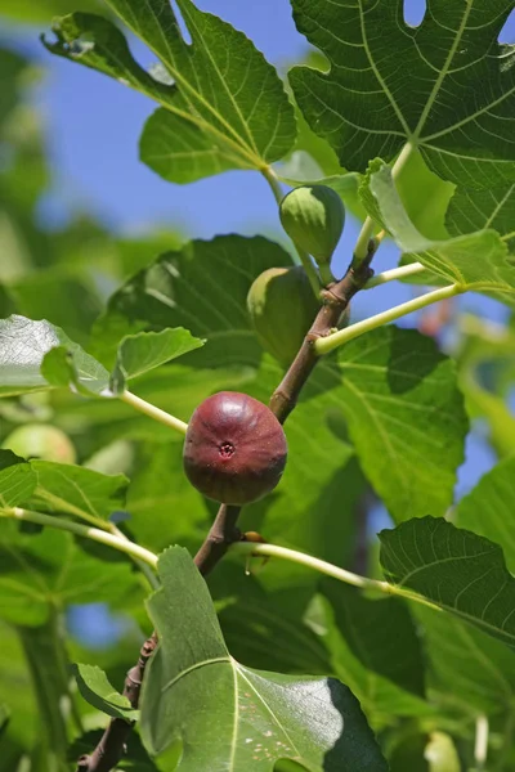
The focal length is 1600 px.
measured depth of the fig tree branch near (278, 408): 721 mm
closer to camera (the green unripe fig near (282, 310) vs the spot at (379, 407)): The green unripe fig near (282, 310)
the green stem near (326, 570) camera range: 721 mm
